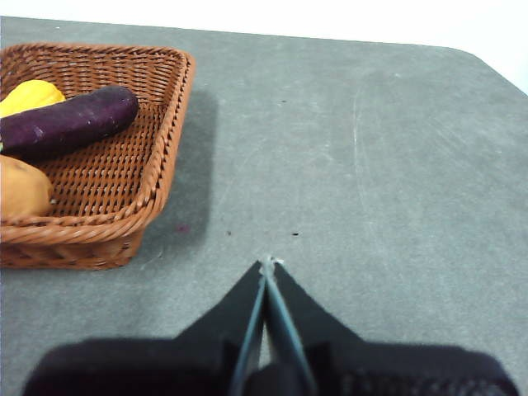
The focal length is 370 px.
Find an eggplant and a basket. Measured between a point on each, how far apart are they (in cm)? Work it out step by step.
Eggplant: pixel (44, 132), depth ≈ 28.2 cm
Basket: pixel (112, 183), depth ≈ 30.7 cm
Gap across the image ≈ 5.5 cm
Depth gap = 30.7 - 28.2 = 2.5 cm
Total distance = sqrt(gap across the image^2 + depth gap^2) = sqrt(5.5^2 + 2.5^2) = 6.0 cm
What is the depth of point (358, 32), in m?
0.692
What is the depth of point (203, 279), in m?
0.257
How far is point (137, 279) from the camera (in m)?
0.252
